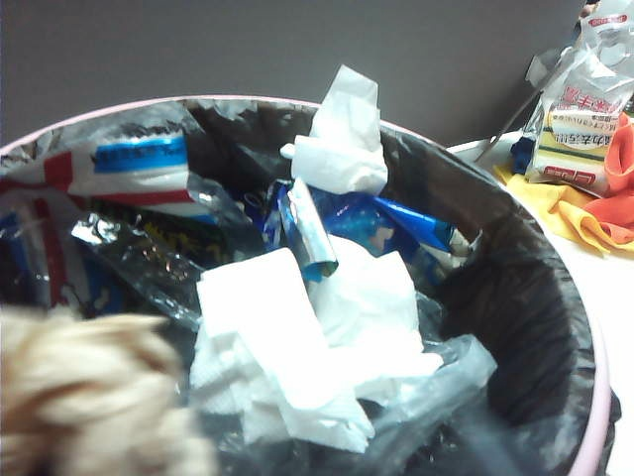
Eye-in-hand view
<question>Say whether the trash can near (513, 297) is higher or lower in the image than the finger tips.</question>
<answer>higher</answer>
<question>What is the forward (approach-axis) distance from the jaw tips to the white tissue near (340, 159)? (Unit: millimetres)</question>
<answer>142 millimetres</answer>
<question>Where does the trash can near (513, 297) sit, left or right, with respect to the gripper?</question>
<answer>right</answer>
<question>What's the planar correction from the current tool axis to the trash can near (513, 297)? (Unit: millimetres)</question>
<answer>right 89 millimetres; down 37 millimetres</answer>
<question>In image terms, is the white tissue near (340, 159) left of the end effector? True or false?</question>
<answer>false</answer>
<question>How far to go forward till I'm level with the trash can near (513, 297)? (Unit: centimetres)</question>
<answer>9.4 centimetres</answer>
